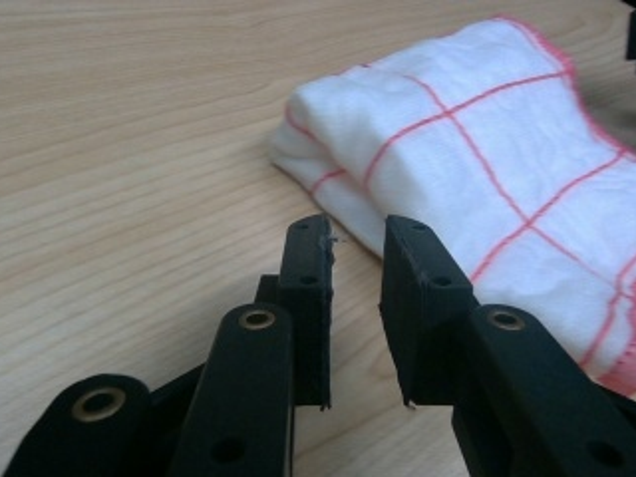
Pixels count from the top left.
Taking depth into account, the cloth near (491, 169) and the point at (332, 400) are 90 millimetres apart.
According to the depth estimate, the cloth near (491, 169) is 143 millimetres from the camera.
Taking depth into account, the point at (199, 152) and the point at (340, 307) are 79 millimetres apart.
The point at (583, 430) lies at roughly 49 millimetres from the camera.
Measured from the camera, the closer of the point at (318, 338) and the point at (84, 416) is the point at (84, 416).
